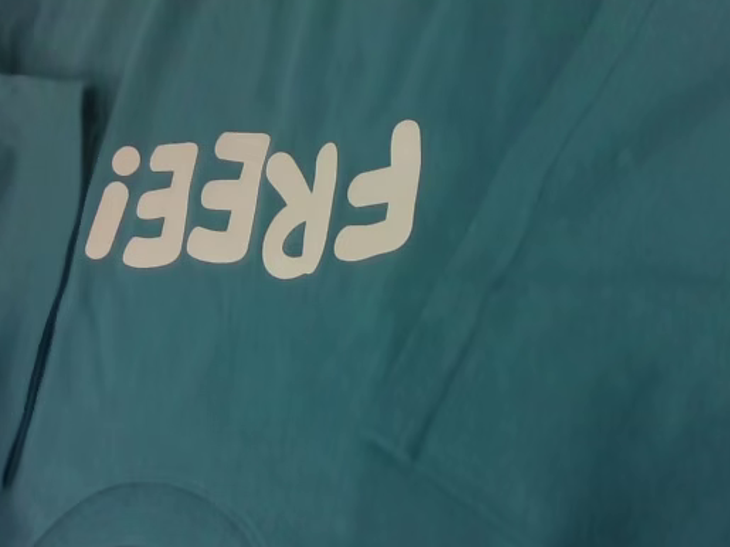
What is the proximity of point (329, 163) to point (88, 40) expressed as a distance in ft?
0.607

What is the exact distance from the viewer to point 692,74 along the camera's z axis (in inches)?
9.12

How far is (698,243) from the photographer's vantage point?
0.217 metres

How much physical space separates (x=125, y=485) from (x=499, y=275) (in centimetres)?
17.2

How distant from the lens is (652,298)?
0.221m

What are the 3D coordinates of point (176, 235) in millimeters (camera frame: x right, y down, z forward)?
(-76, -15, 352)

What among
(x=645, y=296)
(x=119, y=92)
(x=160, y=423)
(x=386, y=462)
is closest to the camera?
(x=645, y=296)

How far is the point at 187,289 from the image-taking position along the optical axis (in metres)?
0.339

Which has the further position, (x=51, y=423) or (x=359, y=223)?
(x=51, y=423)

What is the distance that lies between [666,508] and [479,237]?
0.096 metres

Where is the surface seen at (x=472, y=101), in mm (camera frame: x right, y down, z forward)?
(35, -56, 278)

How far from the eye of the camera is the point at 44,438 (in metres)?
0.368

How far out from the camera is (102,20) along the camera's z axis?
42.8 cm

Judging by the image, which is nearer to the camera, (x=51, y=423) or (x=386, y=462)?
(x=386, y=462)

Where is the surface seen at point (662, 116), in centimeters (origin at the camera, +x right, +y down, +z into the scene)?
(8.1, -4.3, 23.4)

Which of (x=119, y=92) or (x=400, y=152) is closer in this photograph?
(x=400, y=152)

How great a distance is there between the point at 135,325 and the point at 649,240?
8.37 inches

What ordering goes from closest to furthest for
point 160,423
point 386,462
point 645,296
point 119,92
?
point 645,296
point 386,462
point 160,423
point 119,92

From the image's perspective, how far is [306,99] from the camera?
327 millimetres

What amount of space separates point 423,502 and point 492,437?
29 mm

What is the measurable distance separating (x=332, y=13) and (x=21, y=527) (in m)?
0.243

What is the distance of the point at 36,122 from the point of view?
421 millimetres

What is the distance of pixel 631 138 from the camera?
23.9cm
